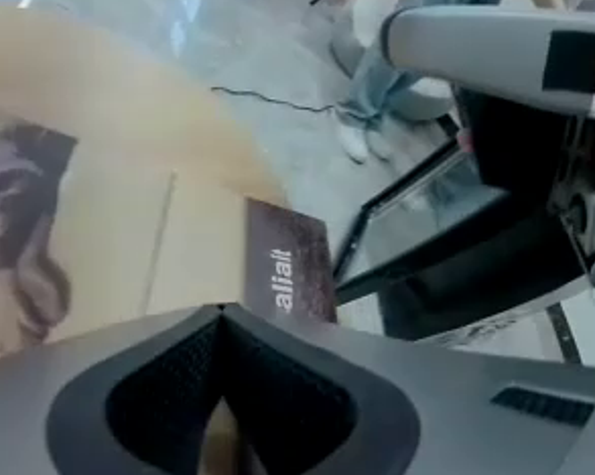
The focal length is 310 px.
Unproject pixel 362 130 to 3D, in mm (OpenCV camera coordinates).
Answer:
(297, -452, 1316)

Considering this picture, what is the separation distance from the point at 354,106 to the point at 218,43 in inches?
24.79

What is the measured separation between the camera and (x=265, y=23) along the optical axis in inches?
52.22

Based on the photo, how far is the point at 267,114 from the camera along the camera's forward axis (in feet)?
3.258

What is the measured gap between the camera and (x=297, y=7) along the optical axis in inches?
67.11

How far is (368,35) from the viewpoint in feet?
4.732

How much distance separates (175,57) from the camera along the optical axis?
853mm

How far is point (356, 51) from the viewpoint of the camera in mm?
1457

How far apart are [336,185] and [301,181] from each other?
15.5 cm

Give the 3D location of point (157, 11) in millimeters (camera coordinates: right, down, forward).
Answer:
(-526, -888, 912)

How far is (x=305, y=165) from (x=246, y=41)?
66.1cm

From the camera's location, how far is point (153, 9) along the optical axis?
905 millimetres

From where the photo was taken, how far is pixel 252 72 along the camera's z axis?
1.059m

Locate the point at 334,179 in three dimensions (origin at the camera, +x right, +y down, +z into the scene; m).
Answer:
(0.129, -0.194, 1.068)

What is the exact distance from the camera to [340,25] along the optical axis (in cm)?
150.6
